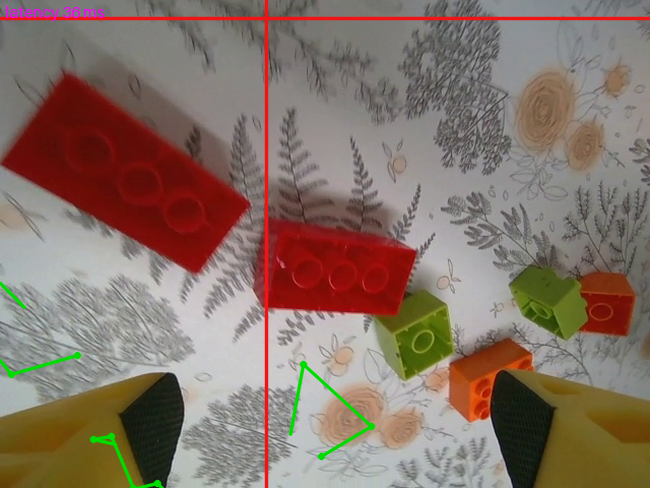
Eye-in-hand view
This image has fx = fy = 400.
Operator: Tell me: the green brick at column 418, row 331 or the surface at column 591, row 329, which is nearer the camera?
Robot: Pretty sure it's the green brick at column 418, row 331.
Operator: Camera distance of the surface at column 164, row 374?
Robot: Looks like 8.7 cm.
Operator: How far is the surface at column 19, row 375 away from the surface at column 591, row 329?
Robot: It's about 30.9 cm.
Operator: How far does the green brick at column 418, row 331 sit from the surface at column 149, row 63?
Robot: I'd say 15.8 cm.
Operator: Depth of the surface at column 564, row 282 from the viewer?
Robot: Looks like 21.8 cm.
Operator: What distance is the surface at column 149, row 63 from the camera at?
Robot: 13.2 cm or so.
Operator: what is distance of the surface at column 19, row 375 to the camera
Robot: 14.6 cm from the camera.
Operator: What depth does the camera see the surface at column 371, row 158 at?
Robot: Roughly 17.5 cm.
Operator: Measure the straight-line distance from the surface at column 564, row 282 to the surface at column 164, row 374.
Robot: I get 21.3 cm.
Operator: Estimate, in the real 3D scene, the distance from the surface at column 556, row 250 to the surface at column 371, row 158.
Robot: It's about 14.8 cm.
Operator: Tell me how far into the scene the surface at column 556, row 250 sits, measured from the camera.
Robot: Around 24.6 cm.
